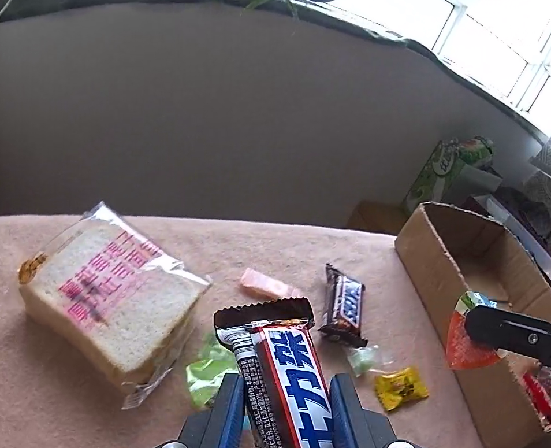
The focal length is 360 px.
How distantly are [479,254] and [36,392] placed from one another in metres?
0.49

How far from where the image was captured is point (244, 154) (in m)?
0.77

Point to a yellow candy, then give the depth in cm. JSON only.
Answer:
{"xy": [401, 387], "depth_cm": 22.9}

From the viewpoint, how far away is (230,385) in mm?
102

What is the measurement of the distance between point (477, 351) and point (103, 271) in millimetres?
217

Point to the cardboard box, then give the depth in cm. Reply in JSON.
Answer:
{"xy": [422, 265], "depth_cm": 32.4}

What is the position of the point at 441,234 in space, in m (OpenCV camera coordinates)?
(0.192, 0.007, 0.383)

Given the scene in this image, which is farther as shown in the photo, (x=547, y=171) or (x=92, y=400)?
(x=547, y=171)

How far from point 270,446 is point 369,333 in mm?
196

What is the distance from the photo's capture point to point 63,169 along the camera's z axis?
65.4 centimetres

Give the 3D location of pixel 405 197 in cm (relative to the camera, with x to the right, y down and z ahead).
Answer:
(37.5, -8.7, 98.9)

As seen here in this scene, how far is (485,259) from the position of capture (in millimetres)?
416

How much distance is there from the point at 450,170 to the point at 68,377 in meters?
0.91

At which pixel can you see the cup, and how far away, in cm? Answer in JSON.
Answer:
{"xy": [464, 335], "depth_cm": 15.8}

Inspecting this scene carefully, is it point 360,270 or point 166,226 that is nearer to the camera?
point 166,226

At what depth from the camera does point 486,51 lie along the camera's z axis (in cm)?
150.1

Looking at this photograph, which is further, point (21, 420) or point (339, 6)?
point (339, 6)

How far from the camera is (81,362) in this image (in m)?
0.18

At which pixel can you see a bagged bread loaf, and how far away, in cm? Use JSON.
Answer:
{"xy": [108, 307], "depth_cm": 18.5}

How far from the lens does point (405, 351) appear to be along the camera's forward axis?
26.9cm

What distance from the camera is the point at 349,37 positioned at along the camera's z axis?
636mm
